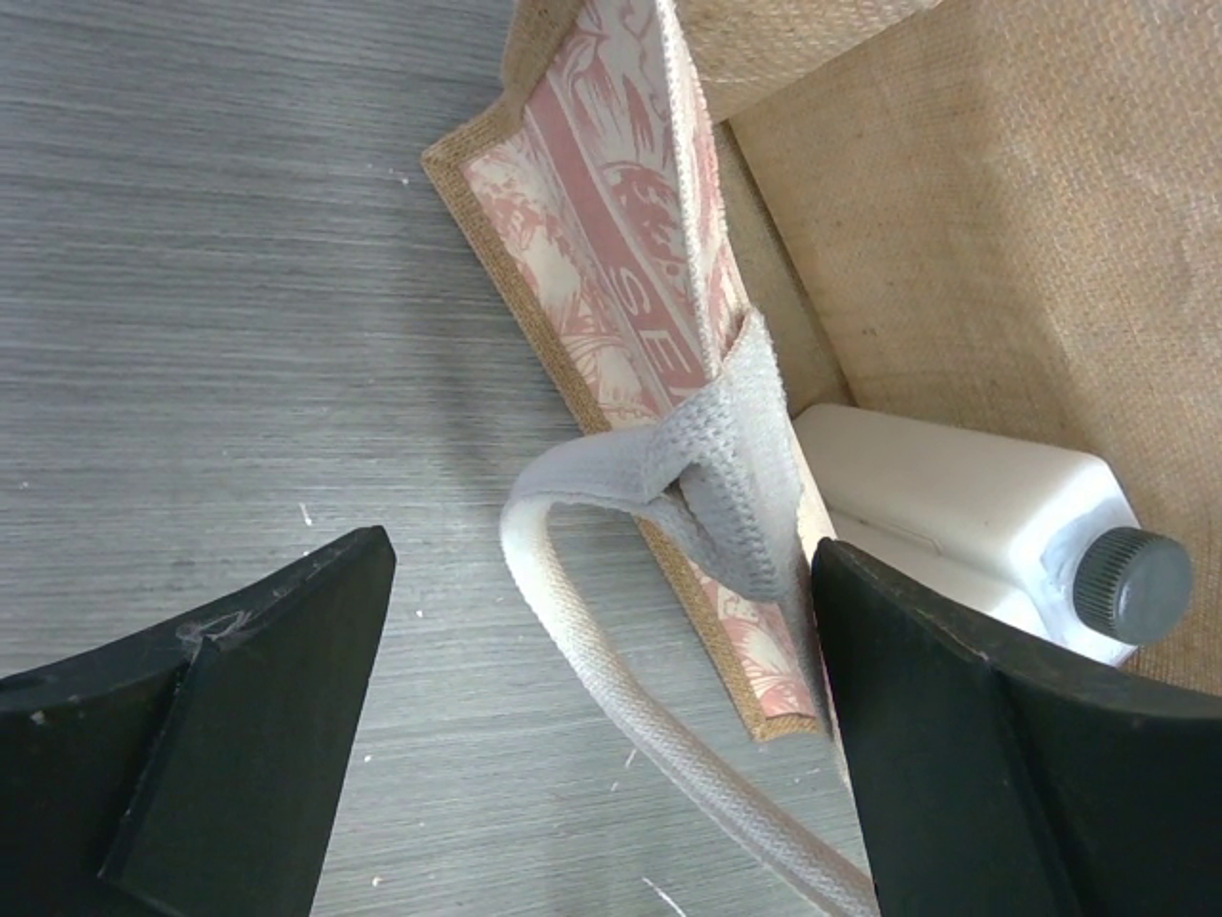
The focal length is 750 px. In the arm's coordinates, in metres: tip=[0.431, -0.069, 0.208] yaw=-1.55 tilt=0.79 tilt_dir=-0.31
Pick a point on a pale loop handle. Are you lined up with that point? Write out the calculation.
Pale loop handle: at (676, 472)
Going straight down, the gripper lands at: (466, 437)
Gap right in the picture ≈ -0.001 m
Gap up in the picture ≈ 0.021 m, ignoring height (the point only appears below the landing spot because of the viewpoint)
Picture right, in the arm's axes = (cos(yaw), sin(yaw)) = (cos(-1.55), sin(-1.55)) = (0.021, -1.000)
Picture up, in the arm's axes = (-sin(yaw), cos(yaw)) = (1.000, 0.021)
Move = gap right × picture right + gap up × picture up = -0.001 × (0.021, -1.000) + 0.021 × (1.000, 0.021) = (0.021, 0.001) m
New position = tip + move = (0.431, -0.069) + (0.021, 0.001) = (0.452, -0.068) m
Length of the move = √(0.021² + 0.001²) = 0.021 m
Lined up (within 0.02 m)? 0.021 ≥ 0.02, so no
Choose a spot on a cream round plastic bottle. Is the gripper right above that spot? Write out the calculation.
Cream round plastic bottle: at (1037, 520)
Going straight down, the gripper lands at: (466, 437)
Gap right in the picture ≈ 0.158 m
Gap up in the picture ≈ -0.012 m
Picture right, in the arm's axes = (cos(yaw), sin(yaw)) = (cos(-1.55), sin(-1.55)) = (0.021, -1.000)
Picture up, in the arm's axes = (-sin(yaw), cos(yaw)) = (1.000, 0.021)
Move = gap right × picture right + gap up × picture up = 0.158 × (0.021, -1.000) + (-0.012) × (1.000, 0.021) = (-0.009, -0.158) m
New position = tip + move = (0.431, -0.069) + (-0.009, -0.158) = (0.422, -0.227) m
Length of the move = √((-0.009)² + (-0.158)²) = 0.158 m
Lined up (within 0.02 m)? 0.158 ≥ 0.02, so no
